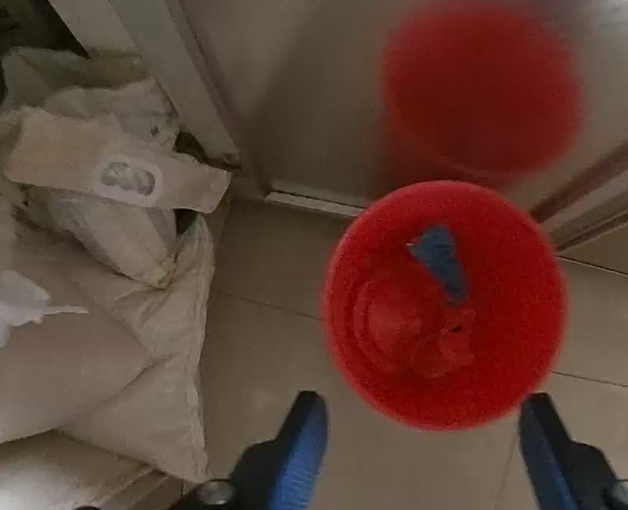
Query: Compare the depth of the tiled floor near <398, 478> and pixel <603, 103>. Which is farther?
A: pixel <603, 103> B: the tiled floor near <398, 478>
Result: B
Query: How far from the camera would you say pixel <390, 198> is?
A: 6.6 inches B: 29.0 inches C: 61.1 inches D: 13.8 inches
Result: D
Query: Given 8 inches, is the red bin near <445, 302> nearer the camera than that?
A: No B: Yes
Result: A
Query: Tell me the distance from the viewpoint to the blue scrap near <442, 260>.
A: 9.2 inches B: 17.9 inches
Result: B
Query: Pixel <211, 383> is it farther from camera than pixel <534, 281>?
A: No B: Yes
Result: B
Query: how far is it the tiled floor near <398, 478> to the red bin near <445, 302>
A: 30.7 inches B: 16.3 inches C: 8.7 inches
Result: C
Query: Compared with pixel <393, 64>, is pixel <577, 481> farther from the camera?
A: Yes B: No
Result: B
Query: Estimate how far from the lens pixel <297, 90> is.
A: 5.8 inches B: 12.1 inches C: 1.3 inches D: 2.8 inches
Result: B
